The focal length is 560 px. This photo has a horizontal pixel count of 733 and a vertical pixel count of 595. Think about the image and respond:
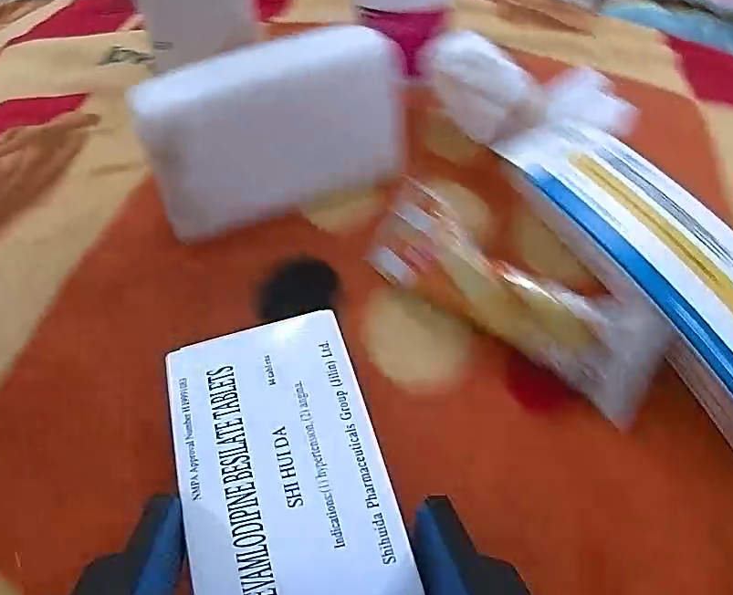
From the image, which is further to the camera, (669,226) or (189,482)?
(669,226)

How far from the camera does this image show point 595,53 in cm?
30.4

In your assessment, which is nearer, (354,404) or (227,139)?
(354,404)

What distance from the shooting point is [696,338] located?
12.8 centimetres

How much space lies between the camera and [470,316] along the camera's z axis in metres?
0.16

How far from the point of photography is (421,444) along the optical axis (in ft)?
0.46

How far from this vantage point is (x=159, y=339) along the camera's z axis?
168mm

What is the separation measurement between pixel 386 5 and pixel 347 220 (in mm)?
120

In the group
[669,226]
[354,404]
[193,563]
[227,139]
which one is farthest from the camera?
[227,139]

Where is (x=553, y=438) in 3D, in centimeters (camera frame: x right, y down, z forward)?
(5.0, 3.5, 13.9)

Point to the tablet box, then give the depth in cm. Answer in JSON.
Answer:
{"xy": [310, 560], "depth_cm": 9.7}

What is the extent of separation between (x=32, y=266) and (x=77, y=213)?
3.3 centimetres

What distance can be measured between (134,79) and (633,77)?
0.952 feet

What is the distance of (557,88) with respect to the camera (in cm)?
19.8

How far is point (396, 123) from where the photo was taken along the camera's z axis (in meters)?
0.20

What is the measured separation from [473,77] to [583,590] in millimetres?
171

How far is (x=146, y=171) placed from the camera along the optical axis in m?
0.23

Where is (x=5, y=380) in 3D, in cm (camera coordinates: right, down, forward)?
(-12.0, 2.5, 15.9)
